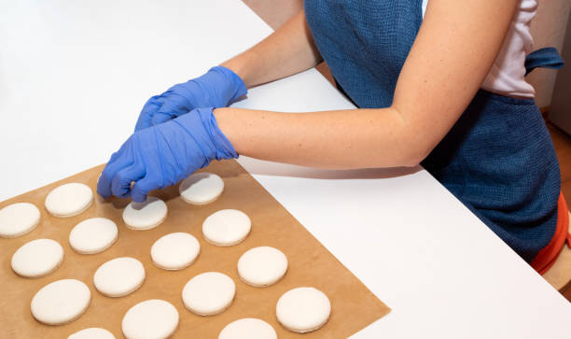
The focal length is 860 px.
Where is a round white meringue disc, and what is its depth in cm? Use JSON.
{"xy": [61, 302], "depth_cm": 91.1}
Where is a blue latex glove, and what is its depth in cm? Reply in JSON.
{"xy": [164, 156], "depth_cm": 99.4}
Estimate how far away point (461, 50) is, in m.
0.94
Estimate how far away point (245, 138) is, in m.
1.01
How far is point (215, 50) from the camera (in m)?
1.27
